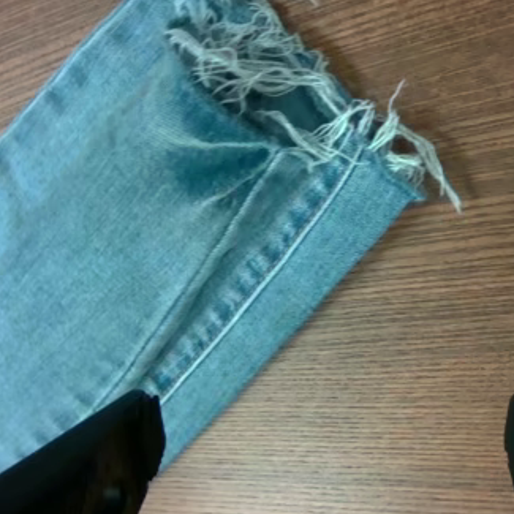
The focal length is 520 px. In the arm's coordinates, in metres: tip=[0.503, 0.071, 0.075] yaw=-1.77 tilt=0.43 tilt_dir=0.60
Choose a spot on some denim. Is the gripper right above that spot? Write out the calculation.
Denim: pixel (192, 182)
Where the gripper would land: (412, 300)
Error right in the image ≈ -0.086 m
Error up in the image ≈ 0.039 m
Image right, in the arm's axes = (cos(yaw), sin(yaw)) = (cos(-1.77), sin(-1.77)) = (-0.198, -0.980)
Image up, in the arm's axes = (-sin(yaw), cos(yaw)) = (0.980, -0.198)
Move = error right × image right + error up × image up = -0.086 × (-0.198, -0.980) + 0.039 × (0.980, -0.198) = (0.055, 0.077) m
Goal = tip + move = (0.503, 0.071) + (0.055, 0.077) = (0.558, 0.148) m
Length of the move = √(0.055² + 0.077²) = 0.095 m
Lined up (within 0.02 m)? 0.095 ≥ 0.02, so no
